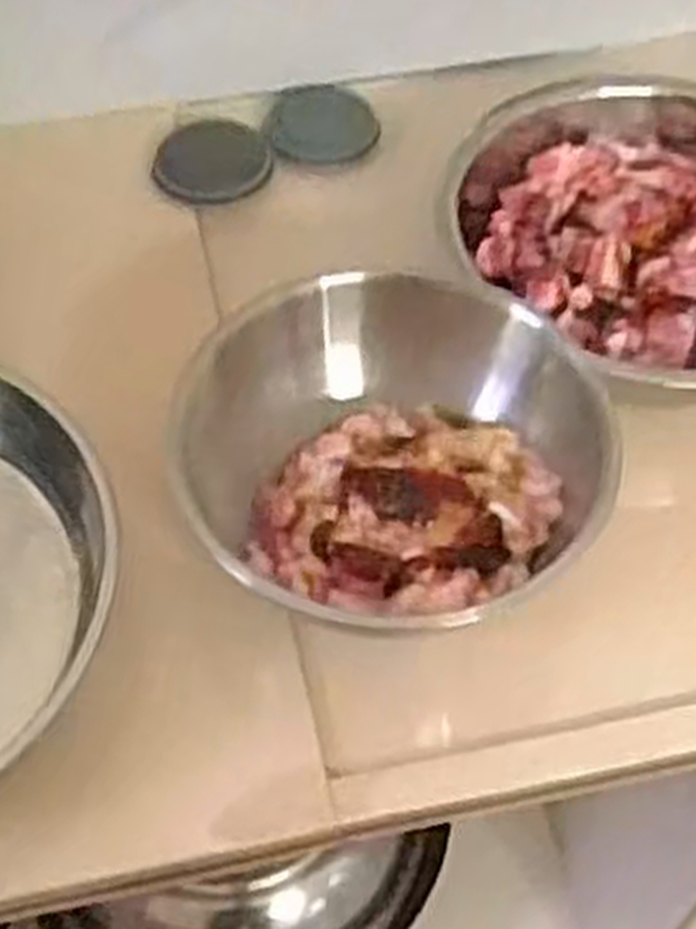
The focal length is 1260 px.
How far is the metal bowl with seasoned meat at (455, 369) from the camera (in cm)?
64.4
